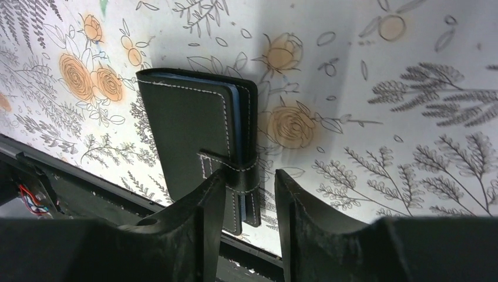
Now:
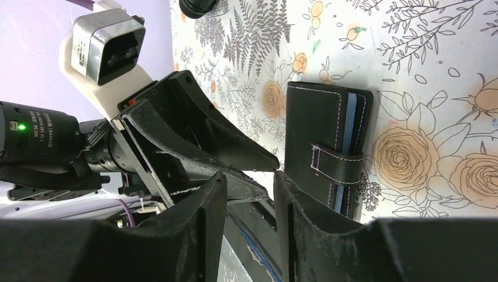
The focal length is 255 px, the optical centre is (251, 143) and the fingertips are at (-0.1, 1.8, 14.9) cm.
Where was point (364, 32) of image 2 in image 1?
out of view
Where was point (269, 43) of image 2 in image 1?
[39, 0]
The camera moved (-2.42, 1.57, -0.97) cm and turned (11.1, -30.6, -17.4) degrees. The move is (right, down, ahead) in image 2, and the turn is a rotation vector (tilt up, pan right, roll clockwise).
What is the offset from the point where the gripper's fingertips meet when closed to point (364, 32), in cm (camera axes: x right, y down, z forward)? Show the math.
In image 1: out of view, so can't triangulate
Estimated depth: about 16.4 cm
Right of the camera: about 7.4 cm
Down from the camera: about -7.3 cm
From the fingertips = (right, down, depth) - fingertips = (7.4, -7.3, 16.4) - (-0.1, 1.8, 14.9) = (7.5, -9.1, 1.5) cm
Between the fingers? no
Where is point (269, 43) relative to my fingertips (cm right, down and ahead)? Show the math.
In image 1: (39, 0)
Lens distortion: small, but the shift is too small to rely on once the turn is undone
Estimated depth: about 26.0 cm
Right of the camera = (x - centre x) * depth / focal length = (269 - 251) * 26.0 / 255 = 1.8 cm
Down from the camera = (y - centre y) * depth / focal length = (43 - 143) * 26.0 / 255 = -10.2 cm
From the fingertips = (right, down, depth) - fingertips = (1.8, -10.2, 26.0) - (-0.1, 1.8, 14.9) = (1.9, -12.0, 11.1) cm
Between the fingers? no
